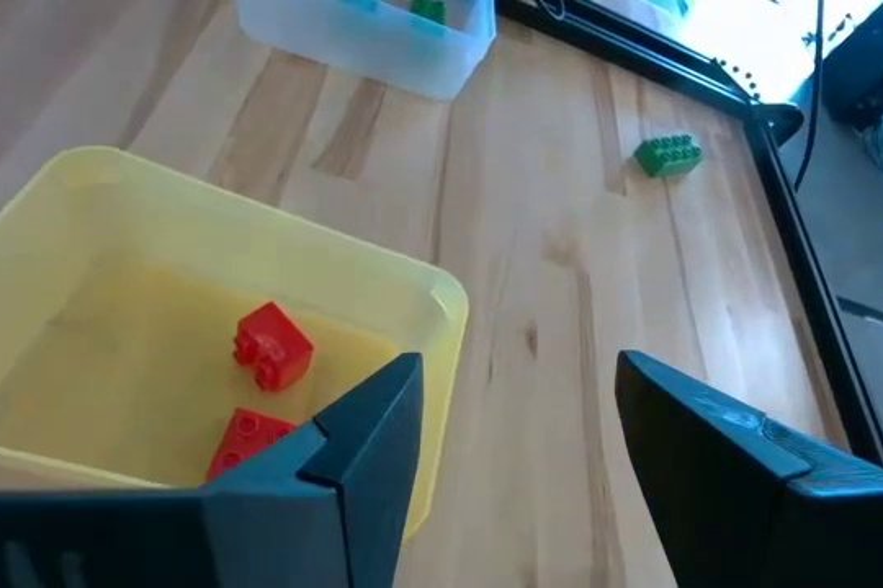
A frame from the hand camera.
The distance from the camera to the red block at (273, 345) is 24.6 centimetres.
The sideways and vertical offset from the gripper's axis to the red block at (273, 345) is 10.7 centimetres left and 5.4 centimetres down.
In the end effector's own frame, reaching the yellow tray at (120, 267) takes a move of 19.1 centimetres left, 2.6 centimetres down and 15.6 centimetres forward.
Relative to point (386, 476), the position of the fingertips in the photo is higher.
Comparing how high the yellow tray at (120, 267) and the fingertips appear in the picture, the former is higher.
